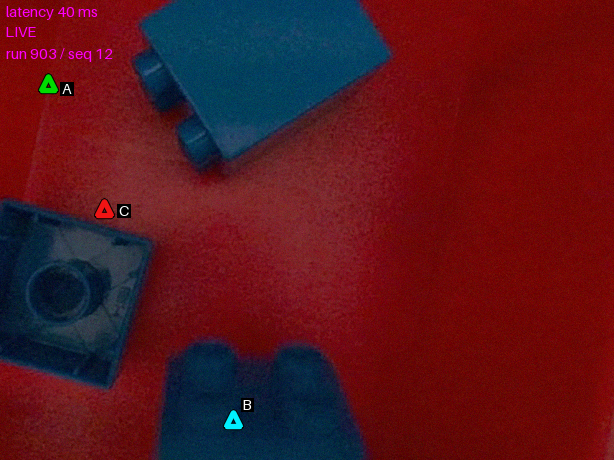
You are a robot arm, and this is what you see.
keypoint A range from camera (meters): 0.144
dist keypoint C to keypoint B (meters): 0.074
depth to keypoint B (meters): 0.090
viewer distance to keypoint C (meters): 0.146
